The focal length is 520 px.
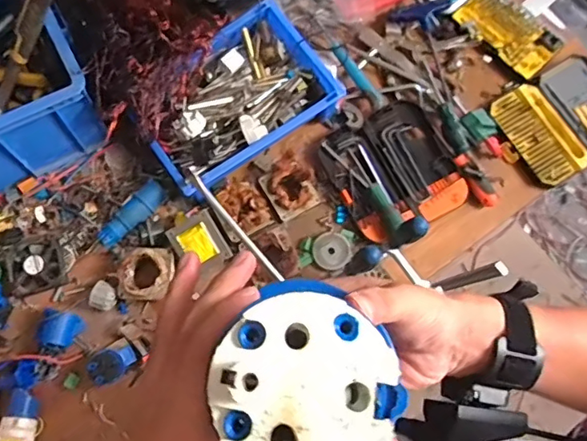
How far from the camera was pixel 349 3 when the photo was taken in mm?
1002

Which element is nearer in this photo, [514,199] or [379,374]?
[379,374]

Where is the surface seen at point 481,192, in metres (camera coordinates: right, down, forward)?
(0.324, -0.047, 0.920)

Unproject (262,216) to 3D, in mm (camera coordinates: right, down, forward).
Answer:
(-52, -7, 849)

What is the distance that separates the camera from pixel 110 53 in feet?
2.47

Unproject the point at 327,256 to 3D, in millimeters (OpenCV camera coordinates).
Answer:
(56, 61, 870)

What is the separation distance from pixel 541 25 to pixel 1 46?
1.00 meters

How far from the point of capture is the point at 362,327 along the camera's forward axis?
0.19 metres

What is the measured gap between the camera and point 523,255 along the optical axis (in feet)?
5.81

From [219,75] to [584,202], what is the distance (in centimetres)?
148.8

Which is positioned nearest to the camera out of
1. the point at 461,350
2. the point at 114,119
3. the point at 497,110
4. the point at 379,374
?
the point at 379,374

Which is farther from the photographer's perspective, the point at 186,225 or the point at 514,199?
the point at 514,199

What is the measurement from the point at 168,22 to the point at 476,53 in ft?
1.93

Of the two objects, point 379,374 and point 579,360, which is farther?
point 579,360

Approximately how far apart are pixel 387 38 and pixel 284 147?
29.4 cm

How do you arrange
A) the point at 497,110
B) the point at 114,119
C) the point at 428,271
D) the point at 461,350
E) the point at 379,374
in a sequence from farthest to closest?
1. the point at 497,110
2. the point at 428,271
3. the point at 114,119
4. the point at 461,350
5. the point at 379,374

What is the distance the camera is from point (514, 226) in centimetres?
175.6

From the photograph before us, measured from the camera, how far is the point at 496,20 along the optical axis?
3.371 feet

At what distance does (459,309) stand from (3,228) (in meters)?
0.77

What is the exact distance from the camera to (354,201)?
0.90m

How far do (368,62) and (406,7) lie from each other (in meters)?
0.14

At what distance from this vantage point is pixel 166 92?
2.778 ft

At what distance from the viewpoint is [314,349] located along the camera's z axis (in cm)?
18.4
